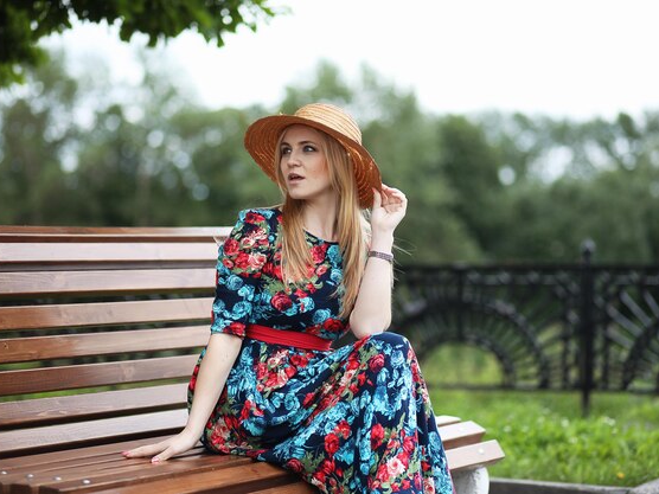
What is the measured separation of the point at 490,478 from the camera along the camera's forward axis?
184 inches

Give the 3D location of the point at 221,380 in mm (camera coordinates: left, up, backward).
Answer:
(334, -413, -3113)

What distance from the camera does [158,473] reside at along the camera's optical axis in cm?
266

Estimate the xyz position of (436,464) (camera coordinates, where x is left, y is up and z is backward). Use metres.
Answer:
(-0.32, -0.66, -3.04)

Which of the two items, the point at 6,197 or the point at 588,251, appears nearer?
the point at 588,251

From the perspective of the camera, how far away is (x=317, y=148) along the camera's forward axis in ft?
11.0

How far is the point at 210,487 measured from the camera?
2613mm

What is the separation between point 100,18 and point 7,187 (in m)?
29.3

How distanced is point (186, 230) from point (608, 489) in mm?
2074

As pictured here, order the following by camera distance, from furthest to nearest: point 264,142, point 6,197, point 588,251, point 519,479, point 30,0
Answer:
1. point 6,197
2. point 588,251
3. point 30,0
4. point 519,479
5. point 264,142

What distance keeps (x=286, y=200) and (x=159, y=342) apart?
2.61 ft

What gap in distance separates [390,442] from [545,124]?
38914 mm

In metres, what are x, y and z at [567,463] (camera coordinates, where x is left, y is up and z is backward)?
(-1.17, -1.07, -4.97)

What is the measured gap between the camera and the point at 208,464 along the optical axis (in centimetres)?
285

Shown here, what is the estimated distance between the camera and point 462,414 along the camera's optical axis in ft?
22.7

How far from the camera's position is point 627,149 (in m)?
34.0

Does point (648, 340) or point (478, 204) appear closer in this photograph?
point (648, 340)

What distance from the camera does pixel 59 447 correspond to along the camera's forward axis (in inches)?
129

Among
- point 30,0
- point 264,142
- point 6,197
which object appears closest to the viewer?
point 264,142

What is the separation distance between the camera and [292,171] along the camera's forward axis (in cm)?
332

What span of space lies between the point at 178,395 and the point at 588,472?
2027 millimetres

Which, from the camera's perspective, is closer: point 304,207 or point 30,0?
point 304,207

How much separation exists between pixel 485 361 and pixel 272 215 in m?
10.4
